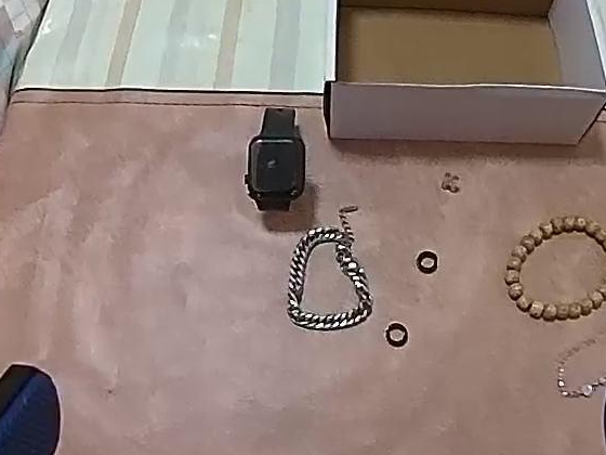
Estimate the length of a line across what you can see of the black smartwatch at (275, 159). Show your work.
True size ≈ 6.6 cm
Edge pixels: (275, 107), (275, 209)
Size in pixels = 209 - 107 = 102 px
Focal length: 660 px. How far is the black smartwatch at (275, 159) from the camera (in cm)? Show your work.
Depth = focal length × true size / size in pixels = 660 × 6.6 / 102 = 42.7 cm
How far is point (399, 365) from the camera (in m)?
0.387
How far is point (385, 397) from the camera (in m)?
0.379
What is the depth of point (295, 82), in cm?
47.3
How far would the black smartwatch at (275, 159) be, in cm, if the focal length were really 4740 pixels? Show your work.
Depth = focal length × true size / size in pixels = 4740 × 6.6 / 102 = 306.7 cm
